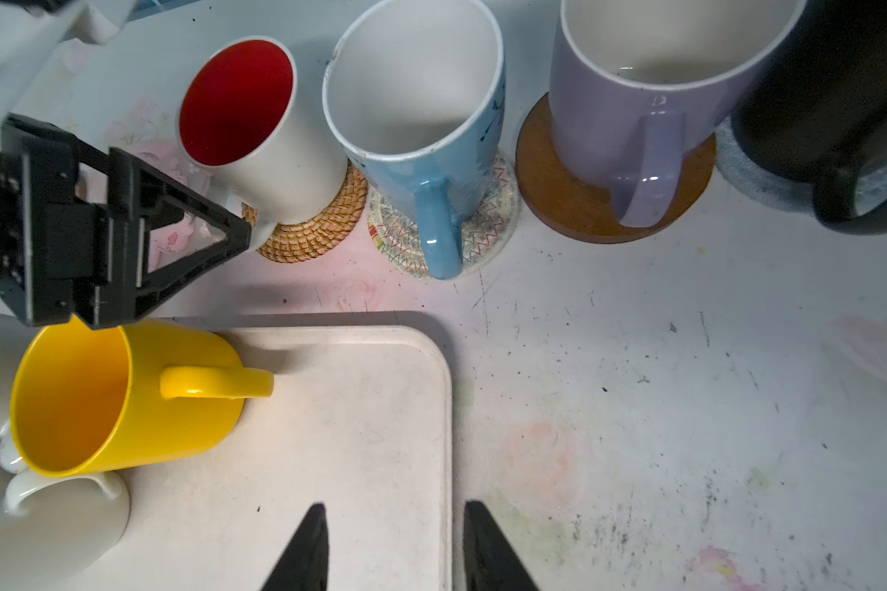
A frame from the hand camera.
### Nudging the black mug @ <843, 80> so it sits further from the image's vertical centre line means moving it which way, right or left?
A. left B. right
B

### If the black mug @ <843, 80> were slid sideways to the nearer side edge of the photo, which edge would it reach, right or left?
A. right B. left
A

